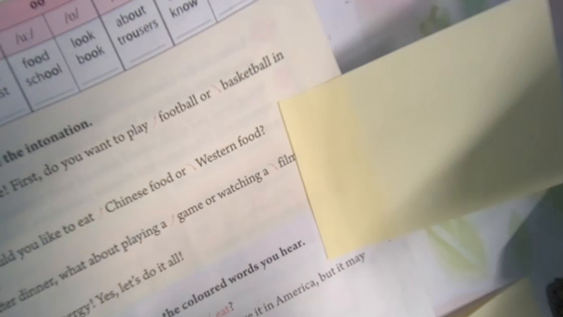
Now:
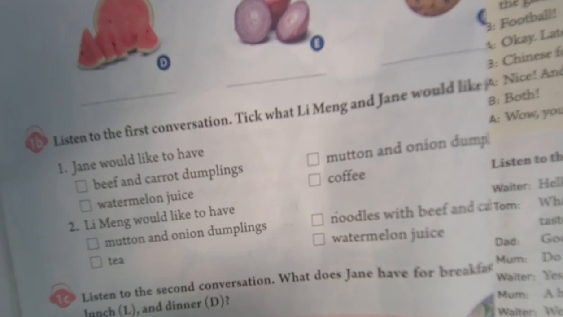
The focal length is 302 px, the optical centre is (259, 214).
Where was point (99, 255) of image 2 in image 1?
moved
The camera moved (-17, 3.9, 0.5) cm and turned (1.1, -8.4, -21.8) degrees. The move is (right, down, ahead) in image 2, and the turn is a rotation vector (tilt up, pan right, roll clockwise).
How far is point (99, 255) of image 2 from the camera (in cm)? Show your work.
Same point in image 1: it moved, so can't triangulate
Depth ~ 10.4 cm
